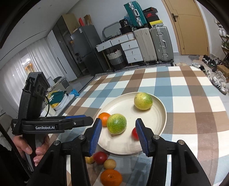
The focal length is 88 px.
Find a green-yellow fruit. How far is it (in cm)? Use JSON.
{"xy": [116, 125], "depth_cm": 18.9}
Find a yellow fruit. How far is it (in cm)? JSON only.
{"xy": [143, 101], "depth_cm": 21.9}
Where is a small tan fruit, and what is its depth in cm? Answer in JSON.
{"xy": [109, 163], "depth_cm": 14.0}
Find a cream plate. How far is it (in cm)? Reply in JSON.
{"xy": [155, 114], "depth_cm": 21.5}
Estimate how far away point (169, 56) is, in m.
1.329
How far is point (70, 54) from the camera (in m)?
2.289
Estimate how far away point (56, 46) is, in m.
2.195
